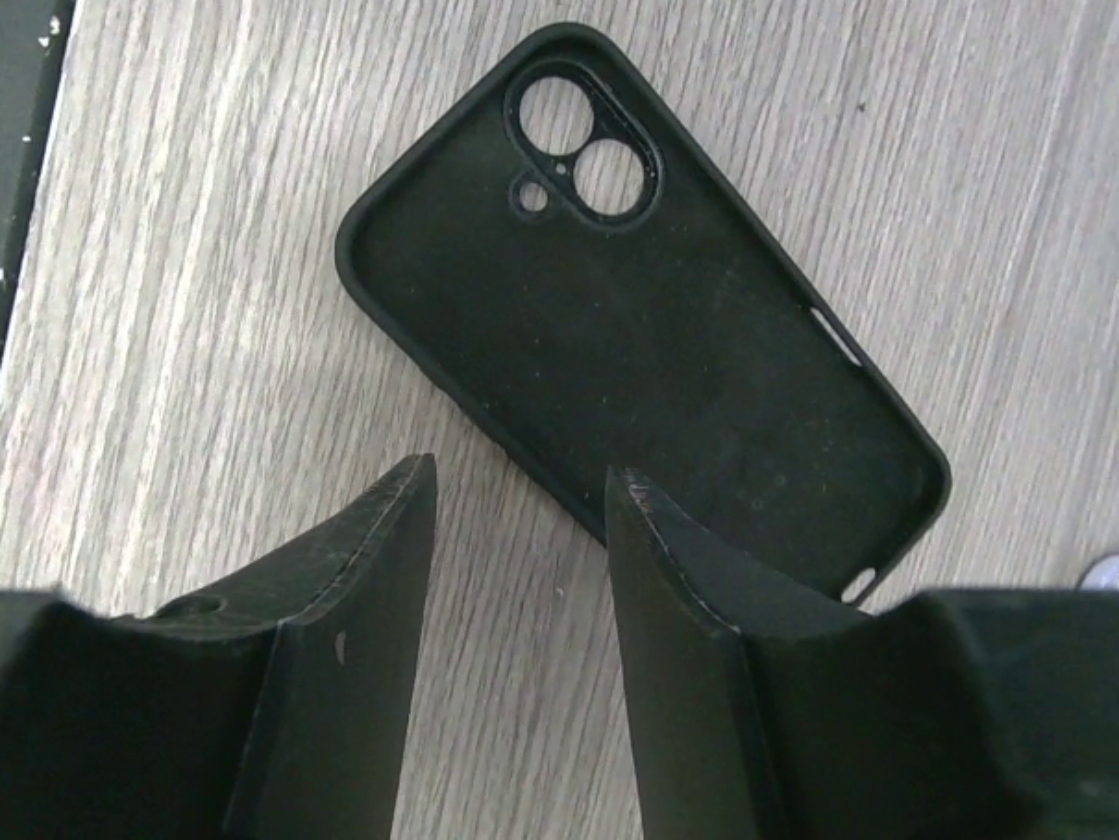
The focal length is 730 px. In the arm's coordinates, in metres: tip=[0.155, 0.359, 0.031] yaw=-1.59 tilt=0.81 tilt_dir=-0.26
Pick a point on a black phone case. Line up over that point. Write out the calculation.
Black phone case: at (651, 339)
Spot straight below the gripper: (499, 467)
Offset right in the picture ≈ 0.034 m
Offset up in the picture ≈ 0.029 m
Picture right, in the arm's axes = (cos(yaw), sin(yaw)) = (cos(-1.59), sin(-1.59)) = (-0.019, -1.000)
Picture up, in the arm's axes = (-sin(yaw), cos(yaw)) = (1.000, -0.019)
Move = offset right × picture right + offset up × picture up = 0.034 × (-0.019, -1.000) + 0.029 × (1.000, -0.019) = (0.028, -0.035) m
Goal = tip + move = (0.155, 0.359) + (0.028, -0.035) = (0.183, 0.324) m
Distance to move = √(0.028² + (-0.035)²) = 0.045 m
Lined up before the move (within 0.02 m)? 0.045 ≥ 0.02, so no
